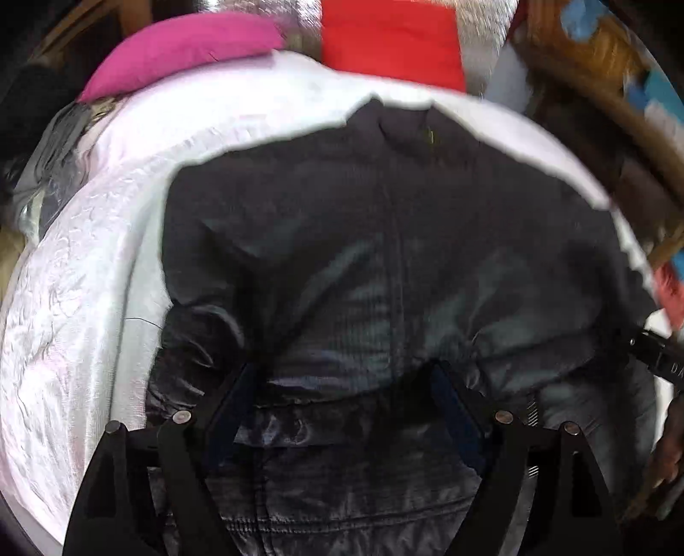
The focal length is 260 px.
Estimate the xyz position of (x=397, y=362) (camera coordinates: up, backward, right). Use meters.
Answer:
(-0.042, -0.152, 0.034)

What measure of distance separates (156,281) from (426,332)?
0.223 m

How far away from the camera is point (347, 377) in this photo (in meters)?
0.148

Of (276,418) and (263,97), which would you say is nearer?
(276,418)

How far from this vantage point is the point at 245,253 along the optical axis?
17.1 centimetres

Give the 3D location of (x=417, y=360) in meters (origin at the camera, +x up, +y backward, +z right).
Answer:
(-0.042, -0.155, 0.048)

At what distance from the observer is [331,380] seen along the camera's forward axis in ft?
0.481

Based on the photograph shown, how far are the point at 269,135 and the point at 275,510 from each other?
40.5cm

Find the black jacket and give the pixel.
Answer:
(384, 265)

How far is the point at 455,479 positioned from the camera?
12.3cm

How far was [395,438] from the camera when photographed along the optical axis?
0.452ft

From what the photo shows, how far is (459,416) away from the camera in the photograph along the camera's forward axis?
82 mm

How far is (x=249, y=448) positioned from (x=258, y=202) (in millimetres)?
172

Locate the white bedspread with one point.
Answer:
(85, 300)

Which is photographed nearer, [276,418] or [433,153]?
[276,418]

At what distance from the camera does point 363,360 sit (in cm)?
15.0

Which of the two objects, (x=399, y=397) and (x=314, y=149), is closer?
(x=399, y=397)

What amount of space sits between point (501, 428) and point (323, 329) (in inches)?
4.40

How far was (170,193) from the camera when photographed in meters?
0.167
